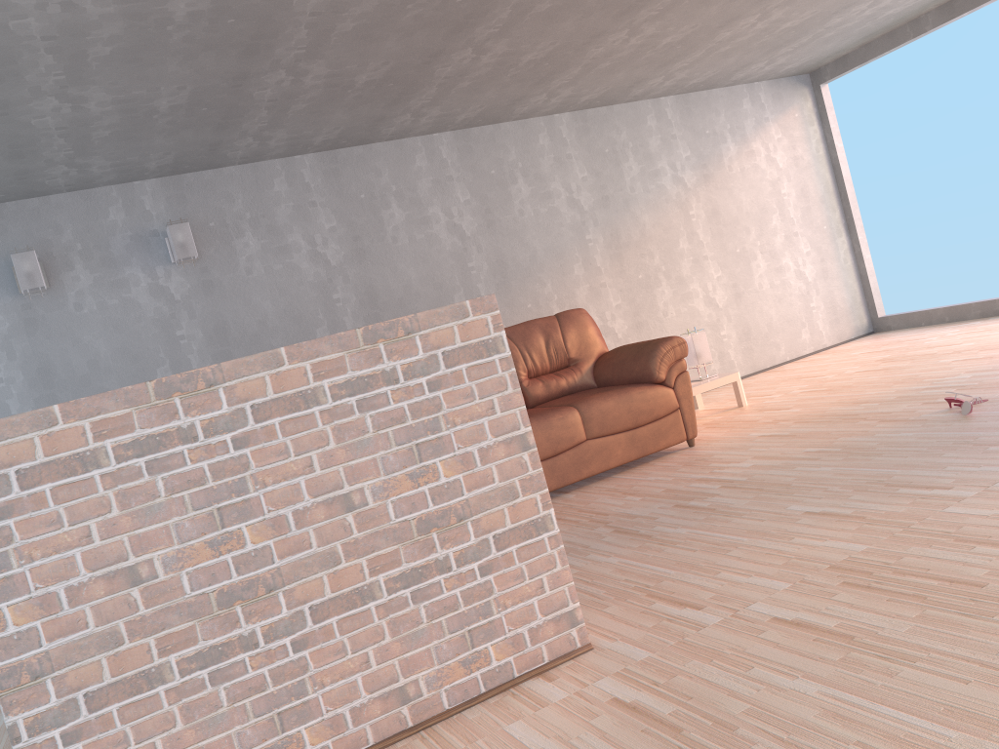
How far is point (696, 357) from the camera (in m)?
6.04
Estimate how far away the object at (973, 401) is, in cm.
421.5
